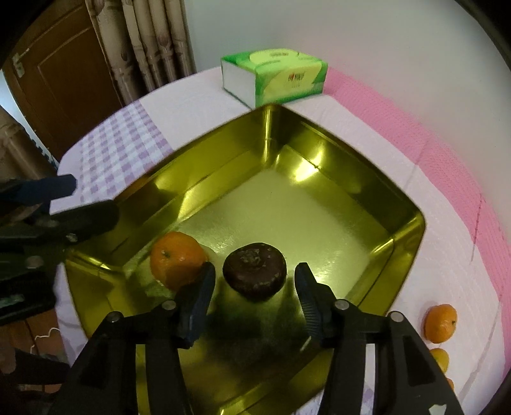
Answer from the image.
Q1. How far away does the gold tin tray sit from the point where this was shot? A rough figure will do.
A1. Approximately 165 mm

Q2. The dark brown round fruit: how wide? A rough figure will do.
A2. Approximately 38 mm

Q3. What's the camera depth reading for the dark brown round fruit? A rough figure will do.
A3. Approximately 115 mm

